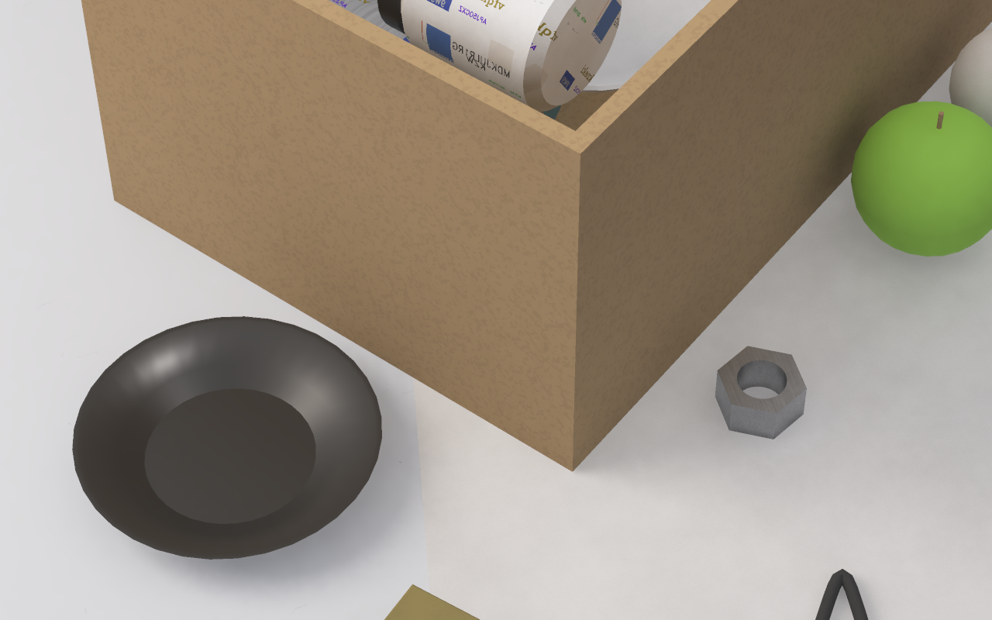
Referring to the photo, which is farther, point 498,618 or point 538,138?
point 498,618

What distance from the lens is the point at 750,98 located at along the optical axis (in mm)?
1267

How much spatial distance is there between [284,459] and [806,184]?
0.306m

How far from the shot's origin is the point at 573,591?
1.258 m

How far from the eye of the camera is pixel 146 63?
4.316ft

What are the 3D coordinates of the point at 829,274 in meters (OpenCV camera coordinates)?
(0.172, -0.018, 1.387)

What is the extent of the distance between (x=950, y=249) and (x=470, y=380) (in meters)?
0.257

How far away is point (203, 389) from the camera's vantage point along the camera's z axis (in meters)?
1.334

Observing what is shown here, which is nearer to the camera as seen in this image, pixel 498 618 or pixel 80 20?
pixel 498 618

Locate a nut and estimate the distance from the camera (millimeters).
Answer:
(765, 375), 1331 millimeters

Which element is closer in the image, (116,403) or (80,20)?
(116,403)

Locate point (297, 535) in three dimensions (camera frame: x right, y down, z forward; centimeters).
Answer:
(-9.3, 10.5, 125.6)

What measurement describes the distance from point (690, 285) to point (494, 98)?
0.200 meters

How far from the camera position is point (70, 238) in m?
1.408

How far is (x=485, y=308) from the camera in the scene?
126.1 centimetres

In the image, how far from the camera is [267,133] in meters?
1.286

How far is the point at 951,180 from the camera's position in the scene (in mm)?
1341

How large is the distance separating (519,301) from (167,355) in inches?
7.84
